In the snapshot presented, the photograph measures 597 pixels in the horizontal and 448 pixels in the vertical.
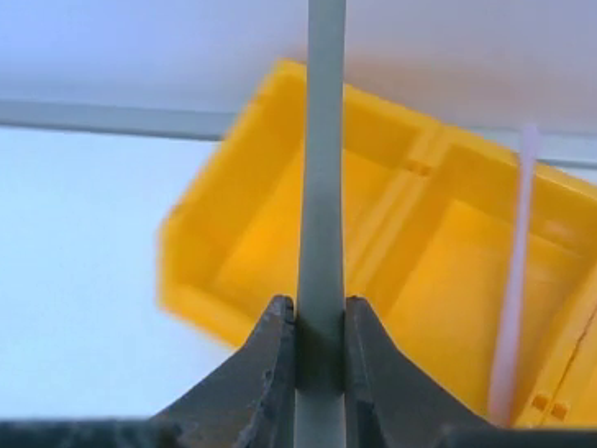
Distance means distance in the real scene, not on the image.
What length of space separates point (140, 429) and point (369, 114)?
14.88 inches

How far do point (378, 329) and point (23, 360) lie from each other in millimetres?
413

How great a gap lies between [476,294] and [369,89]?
161 millimetres

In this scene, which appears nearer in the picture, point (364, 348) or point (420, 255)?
point (364, 348)

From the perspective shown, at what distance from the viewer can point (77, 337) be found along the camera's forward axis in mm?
463

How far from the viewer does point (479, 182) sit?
396 mm

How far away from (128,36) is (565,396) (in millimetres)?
363

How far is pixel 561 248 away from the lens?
1.327 ft

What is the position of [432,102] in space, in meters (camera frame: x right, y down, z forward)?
(0.095, -0.086, 0.449)

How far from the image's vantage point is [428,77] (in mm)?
425

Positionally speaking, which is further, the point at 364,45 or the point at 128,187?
the point at 128,187

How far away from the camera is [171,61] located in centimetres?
47.4

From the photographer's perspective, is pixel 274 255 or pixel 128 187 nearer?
pixel 274 255

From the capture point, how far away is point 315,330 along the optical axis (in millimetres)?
133

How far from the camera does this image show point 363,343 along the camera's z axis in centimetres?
11.0

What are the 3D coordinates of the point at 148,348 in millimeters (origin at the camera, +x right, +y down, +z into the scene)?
(-104, 87, 447)

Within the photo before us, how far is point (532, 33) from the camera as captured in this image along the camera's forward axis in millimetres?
370

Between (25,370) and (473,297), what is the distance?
0.318 m

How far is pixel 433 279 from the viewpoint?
418 millimetres

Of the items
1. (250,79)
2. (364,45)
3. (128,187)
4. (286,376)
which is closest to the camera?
(286,376)

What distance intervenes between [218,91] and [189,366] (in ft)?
0.681

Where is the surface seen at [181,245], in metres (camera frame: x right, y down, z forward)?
(-0.073, 0.014, 0.404)

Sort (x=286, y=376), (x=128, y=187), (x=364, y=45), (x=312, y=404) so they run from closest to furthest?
(x=286, y=376) < (x=312, y=404) < (x=364, y=45) < (x=128, y=187)
